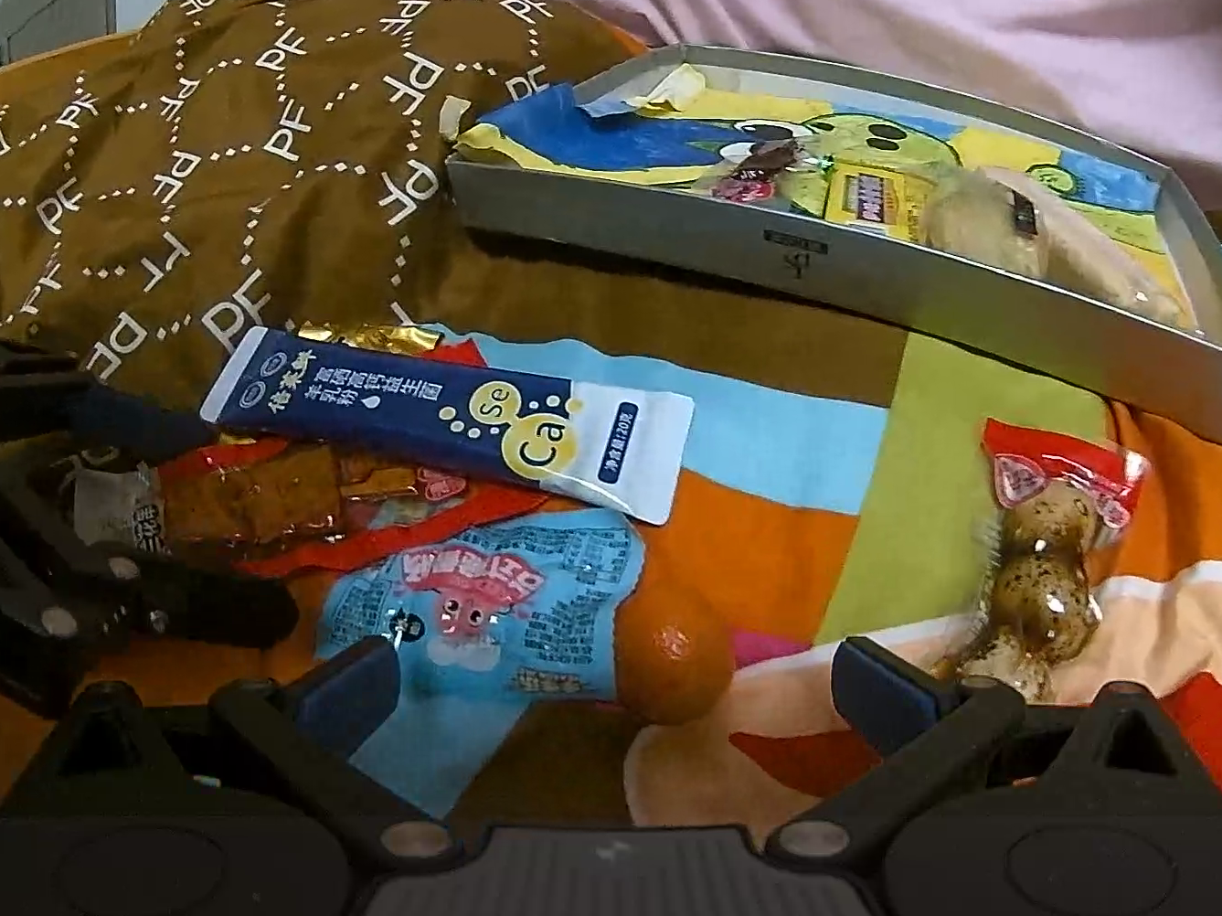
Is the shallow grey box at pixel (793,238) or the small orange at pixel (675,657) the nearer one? The small orange
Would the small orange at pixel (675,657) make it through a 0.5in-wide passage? No
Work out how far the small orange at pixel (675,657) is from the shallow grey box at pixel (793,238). Roughly 147mm
